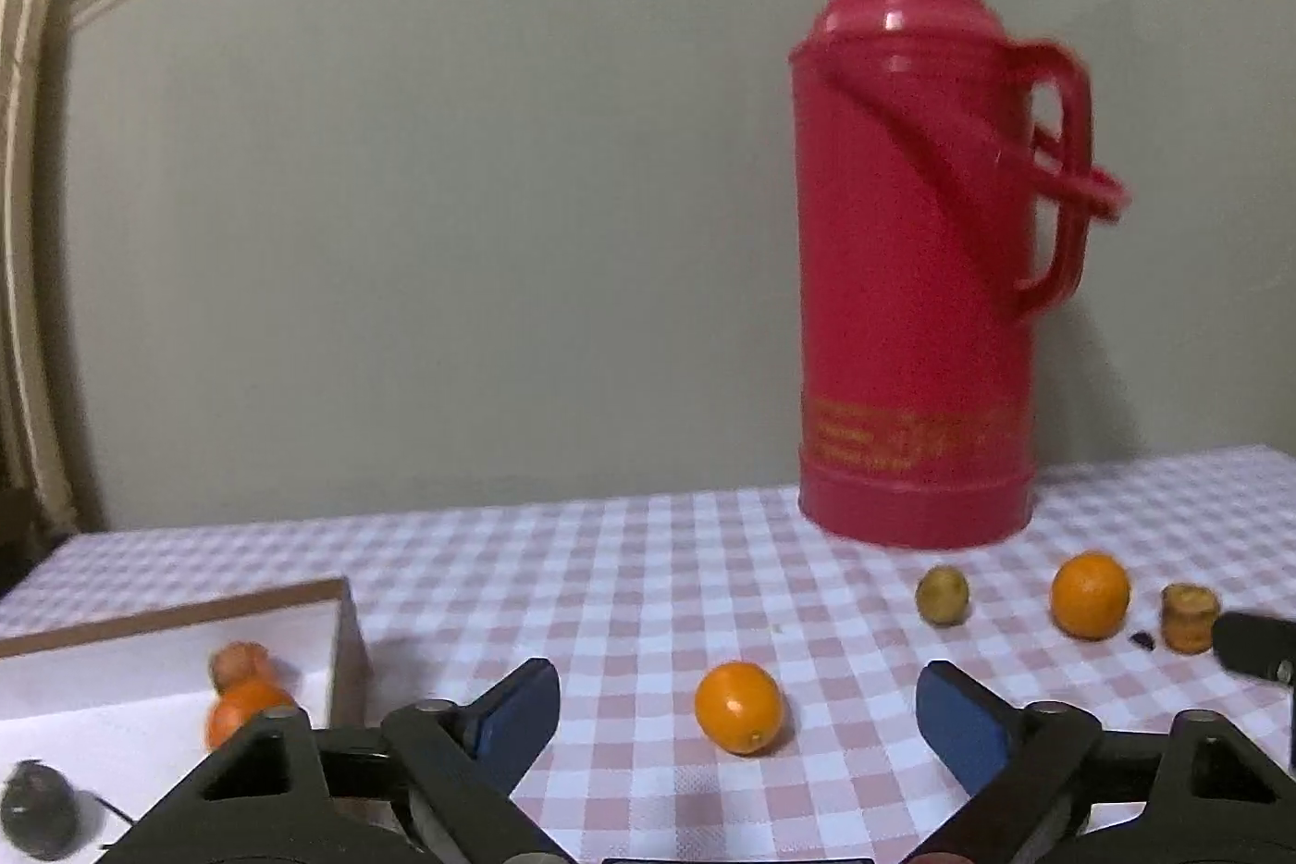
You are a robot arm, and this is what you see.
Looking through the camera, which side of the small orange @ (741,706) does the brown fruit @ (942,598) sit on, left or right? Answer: right
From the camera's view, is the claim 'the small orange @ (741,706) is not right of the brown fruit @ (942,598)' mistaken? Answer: no
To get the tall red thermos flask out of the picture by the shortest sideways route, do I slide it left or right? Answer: right
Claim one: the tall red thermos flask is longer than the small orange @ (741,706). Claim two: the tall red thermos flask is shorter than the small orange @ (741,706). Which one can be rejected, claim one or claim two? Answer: claim two
